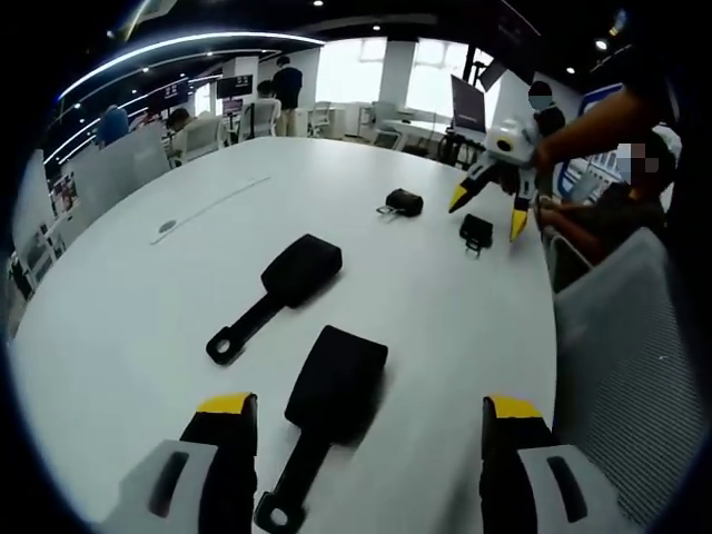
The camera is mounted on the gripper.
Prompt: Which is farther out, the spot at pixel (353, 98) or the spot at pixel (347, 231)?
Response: spot at pixel (353, 98)

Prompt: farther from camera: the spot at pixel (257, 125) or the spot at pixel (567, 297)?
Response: spot at pixel (257, 125)

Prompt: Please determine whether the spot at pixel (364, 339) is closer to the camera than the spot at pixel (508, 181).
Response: Yes

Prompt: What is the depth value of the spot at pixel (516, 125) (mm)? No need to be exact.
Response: 225

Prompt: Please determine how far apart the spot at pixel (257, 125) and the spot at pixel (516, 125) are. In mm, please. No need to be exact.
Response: 2718

